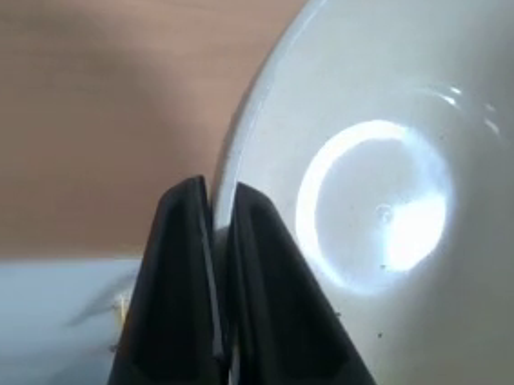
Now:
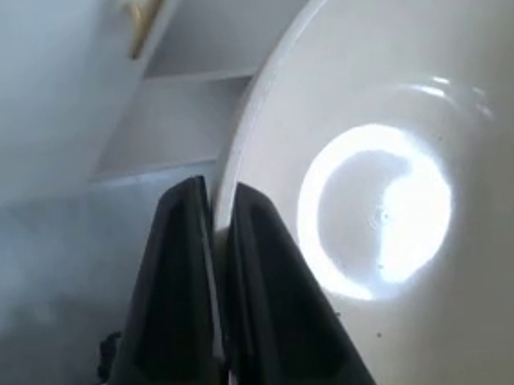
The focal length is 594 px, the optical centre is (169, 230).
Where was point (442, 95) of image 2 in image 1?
moved
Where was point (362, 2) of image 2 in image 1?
moved
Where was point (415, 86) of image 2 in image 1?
moved
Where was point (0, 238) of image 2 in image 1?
out of view
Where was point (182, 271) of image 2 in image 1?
on the gripper
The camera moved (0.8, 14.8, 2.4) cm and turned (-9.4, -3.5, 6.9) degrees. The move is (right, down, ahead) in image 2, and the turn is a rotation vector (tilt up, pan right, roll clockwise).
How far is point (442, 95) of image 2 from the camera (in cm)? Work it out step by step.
Match in image 1: it moved, so can't triangulate
Depth by eye ≈ 16.9 cm
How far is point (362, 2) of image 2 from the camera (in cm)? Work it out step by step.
Match in image 1: it moved, so can't triangulate
Depth by eye ≈ 13.3 cm
